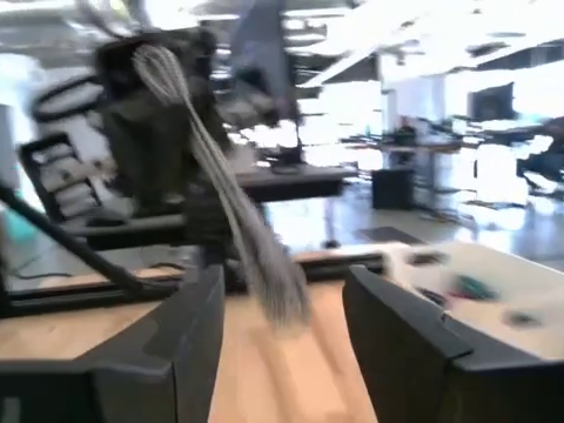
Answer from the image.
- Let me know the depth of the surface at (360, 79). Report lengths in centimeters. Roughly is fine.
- About 486 centimeters.
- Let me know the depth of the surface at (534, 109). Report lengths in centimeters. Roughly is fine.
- About 428 centimeters.
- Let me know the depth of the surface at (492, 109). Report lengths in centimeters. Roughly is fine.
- About 440 centimeters.
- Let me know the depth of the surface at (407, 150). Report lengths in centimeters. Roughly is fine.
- About 471 centimeters.
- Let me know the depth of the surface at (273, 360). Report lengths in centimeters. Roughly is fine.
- About 43 centimeters.
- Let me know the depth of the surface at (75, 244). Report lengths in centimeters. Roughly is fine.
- About 58 centimeters.
